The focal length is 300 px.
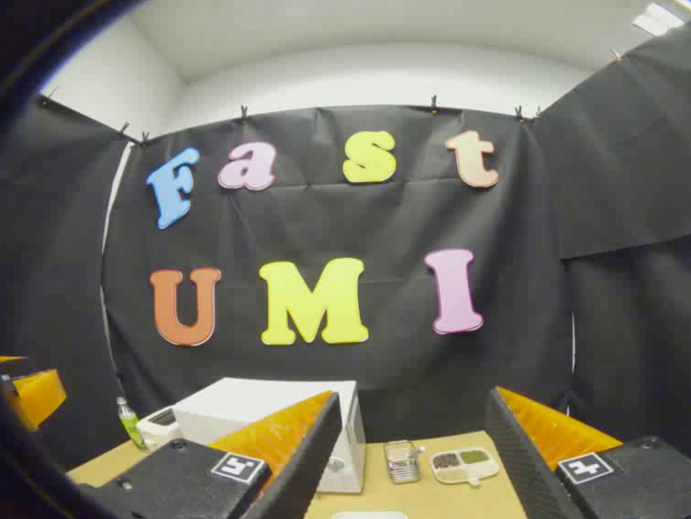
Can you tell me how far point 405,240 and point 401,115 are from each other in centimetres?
60.6

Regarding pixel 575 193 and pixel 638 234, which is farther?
pixel 575 193

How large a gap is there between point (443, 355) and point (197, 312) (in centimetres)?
85.0

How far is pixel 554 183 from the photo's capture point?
0.844 m

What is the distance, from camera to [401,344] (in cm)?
87.3

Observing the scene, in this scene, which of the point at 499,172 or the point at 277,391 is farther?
the point at 499,172

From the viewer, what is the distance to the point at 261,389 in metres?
0.738

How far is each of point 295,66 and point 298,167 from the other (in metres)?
0.797

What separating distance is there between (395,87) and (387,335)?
1.194 m

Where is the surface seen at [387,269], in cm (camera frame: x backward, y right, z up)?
(-92.9, 13.3, -3.6)

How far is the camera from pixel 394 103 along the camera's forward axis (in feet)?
3.593

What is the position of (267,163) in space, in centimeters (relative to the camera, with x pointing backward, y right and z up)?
(-104.5, -30.9, 41.2)

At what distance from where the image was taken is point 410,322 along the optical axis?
0.883 m

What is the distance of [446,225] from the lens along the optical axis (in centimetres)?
93.8

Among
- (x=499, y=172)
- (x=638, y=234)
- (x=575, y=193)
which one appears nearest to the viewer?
(x=638, y=234)

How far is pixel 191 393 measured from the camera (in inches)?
33.70

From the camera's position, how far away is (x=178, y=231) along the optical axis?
3.157 feet

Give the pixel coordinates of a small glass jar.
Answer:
[402,461]

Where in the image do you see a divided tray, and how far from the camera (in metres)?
(465, 465), 0.521 metres
